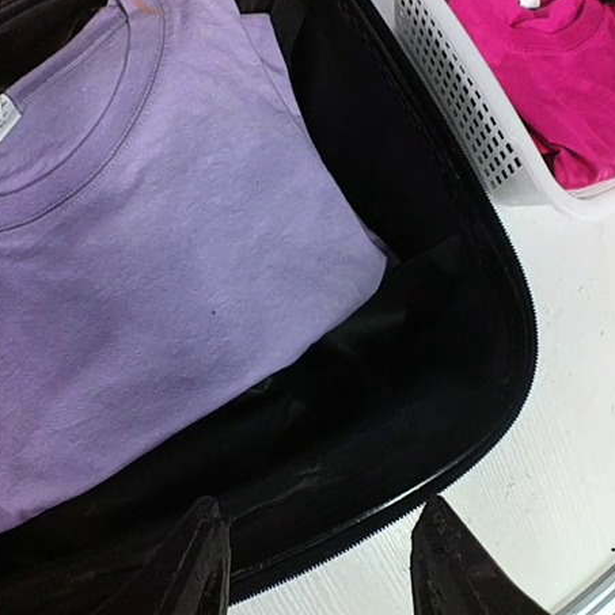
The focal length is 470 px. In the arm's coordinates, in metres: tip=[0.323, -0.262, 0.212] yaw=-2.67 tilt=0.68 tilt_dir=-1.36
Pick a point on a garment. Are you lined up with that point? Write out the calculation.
Garment: pixel (118, 265)
Spot straight below the gripper: (266, 437)
Offset right in the image ~ -0.079 m
Offset up in the image ~ 0.085 m
Image right, in the arm's axes = (cos(yaw), sin(yaw)) = (cos(-2.67), sin(-2.67)) = (-0.891, -0.454)
Image up, in the arm's axes = (-sin(yaw), cos(yaw)) = (0.454, -0.891)
Move = offset right * image right + offset up * image up = -0.079 * (-0.891, -0.454) + 0.085 * (0.454, -0.891) = (0.109, -0.040) m
Target = tip + move = (0.323, -0.262) + (0.109, -0.040) = (0.432, -0.302) m
Distance to move = sqrt(0.109**2 + (-0.040)**2) = 0.116 m
Lined up (within 0.02 m)? 0.116 >= 0.02, so no
